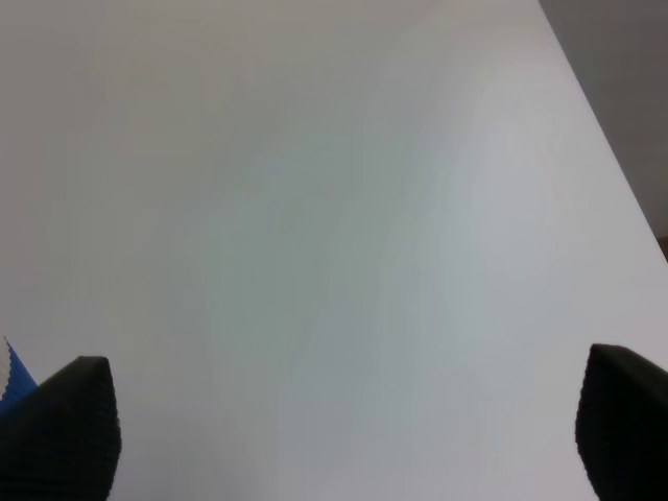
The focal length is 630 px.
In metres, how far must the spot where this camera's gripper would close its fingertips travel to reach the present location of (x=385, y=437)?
0.23

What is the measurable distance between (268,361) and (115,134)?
223mm

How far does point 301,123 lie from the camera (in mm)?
480

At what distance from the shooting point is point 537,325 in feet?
1.24

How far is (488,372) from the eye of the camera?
1.182 feet

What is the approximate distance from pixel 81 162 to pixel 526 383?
0.33 metres

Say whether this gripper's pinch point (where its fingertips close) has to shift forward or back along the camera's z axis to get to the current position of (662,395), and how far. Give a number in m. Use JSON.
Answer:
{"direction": "back", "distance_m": 0.022}

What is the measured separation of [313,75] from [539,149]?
0.614ft

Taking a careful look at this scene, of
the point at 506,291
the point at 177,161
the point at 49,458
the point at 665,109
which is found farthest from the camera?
the point at 665,109

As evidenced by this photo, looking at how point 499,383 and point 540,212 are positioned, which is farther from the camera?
point 540,212

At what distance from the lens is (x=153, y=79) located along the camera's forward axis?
19.95 inches

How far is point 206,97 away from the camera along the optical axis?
1.626ft

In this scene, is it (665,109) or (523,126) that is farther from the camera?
(665,109)

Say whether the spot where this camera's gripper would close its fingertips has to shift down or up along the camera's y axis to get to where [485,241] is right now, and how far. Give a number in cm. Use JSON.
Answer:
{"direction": "up", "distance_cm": 3.9}

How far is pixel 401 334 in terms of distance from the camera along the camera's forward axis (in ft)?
1.23

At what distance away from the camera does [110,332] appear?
372mm

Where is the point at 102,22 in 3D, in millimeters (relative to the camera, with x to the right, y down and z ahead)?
(-199, -201, 551)

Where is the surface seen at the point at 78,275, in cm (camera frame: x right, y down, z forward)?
(-15.8, 1.3, 39.6)

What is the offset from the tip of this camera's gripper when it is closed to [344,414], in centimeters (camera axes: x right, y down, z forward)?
(0.3, 5.7, 22.4)

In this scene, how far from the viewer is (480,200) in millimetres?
436

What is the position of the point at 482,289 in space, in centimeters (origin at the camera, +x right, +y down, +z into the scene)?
(9.4, 2.2, 39.3)

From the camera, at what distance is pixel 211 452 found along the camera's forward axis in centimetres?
33.2

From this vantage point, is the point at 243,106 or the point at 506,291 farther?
the point at 243,106

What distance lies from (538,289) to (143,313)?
0.796 ft

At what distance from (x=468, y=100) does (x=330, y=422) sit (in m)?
0.28

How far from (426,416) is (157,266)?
0.19 meters

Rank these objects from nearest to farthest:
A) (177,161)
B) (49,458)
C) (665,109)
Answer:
(49,458) < (177,161) < (665,109)
